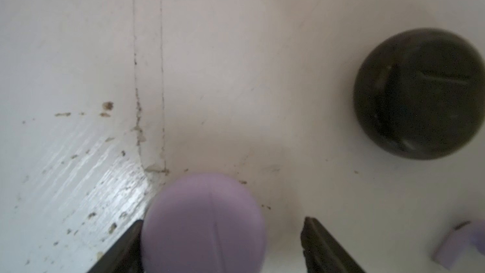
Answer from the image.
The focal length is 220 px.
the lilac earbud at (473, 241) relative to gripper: right by 4.6 in; down by 0.4 in; forward by 0.1 in
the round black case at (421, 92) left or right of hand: right
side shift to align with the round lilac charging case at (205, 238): left by 0.3 in
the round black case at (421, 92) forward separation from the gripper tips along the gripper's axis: 0.5 in
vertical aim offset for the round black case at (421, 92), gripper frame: up by 2.1 in
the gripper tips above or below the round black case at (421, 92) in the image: below
